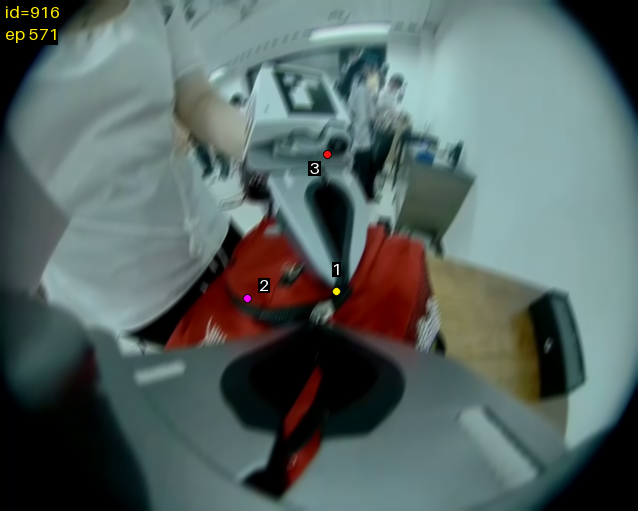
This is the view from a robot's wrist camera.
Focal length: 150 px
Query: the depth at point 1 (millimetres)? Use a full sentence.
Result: The distance from the camera to point 1 is 119mm.
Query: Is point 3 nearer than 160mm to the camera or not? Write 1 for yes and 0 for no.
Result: 1
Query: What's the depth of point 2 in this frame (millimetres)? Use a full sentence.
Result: Point 2 appears at a camera distance of 164mm.
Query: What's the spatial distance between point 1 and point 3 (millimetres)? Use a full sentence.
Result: The real-world distance between point 1 and point 3 is approximately 117mm.
